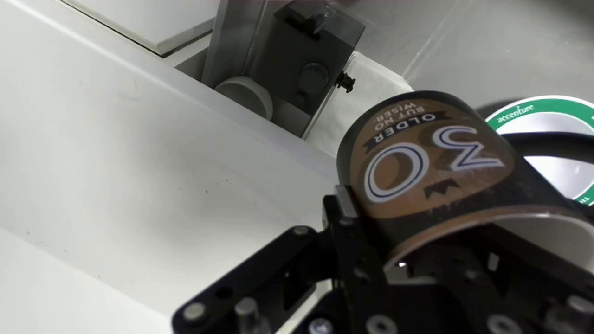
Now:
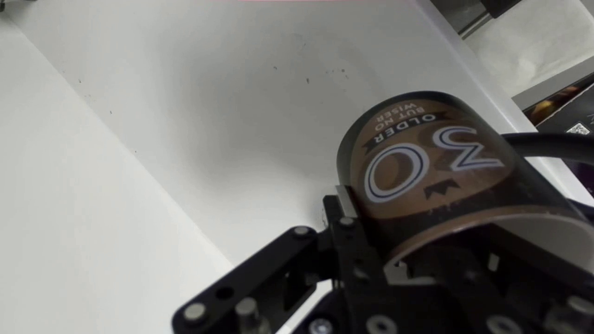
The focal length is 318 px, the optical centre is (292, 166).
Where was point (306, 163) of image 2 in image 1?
[236, 248]
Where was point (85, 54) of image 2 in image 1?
[26, 212]
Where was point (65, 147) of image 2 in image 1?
[30, 299]
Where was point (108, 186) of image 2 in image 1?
[81, 319]
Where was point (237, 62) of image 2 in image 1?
[151, 191]
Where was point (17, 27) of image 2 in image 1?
out of view
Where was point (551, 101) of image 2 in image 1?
hidden
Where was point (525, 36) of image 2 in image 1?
[359, 98]
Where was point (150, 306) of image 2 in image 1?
out of view
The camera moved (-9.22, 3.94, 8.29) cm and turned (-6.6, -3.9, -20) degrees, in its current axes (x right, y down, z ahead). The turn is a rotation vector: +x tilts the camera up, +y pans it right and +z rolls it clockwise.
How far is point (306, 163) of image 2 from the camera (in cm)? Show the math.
In image 1: (236, 248)
Lens distortion: small
Corrected for the turn = (236, 248) rotated by (6.6, 3.9, 20) degrees = (241, 190)
Disparity in x = 241 - 306 = -65 px
Pixels from centre = 241 - 292 = -51 px
Depth = (focal length * move right - pixels from centre * move ahead) / disparity = (318 * (-9.22) - (-51) * 8.29) / (-65) = (-2931.96 - (-422.79)) / (-65) = -2509.17 / (-65) = 38.6 cm
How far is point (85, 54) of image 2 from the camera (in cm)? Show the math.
In image 1: (26, 212)
Lens distortion: small
Corrected for the turn = (26, 212) rotated by (6.6, 3.9, 20) degrees = (65, 89)
Disparity in y = 89 - 54 = 35 px
Pixels from centre = 89 - 166 = -77 px
Depth = (focal length * move down - pixels from centre * move ahead) / disparity = (318 * 3.94 - (-77) * 8.29) / 35 = (1252.92 - (-638.33)) / 35 = 1891.25 / 35 = 54.0 cm
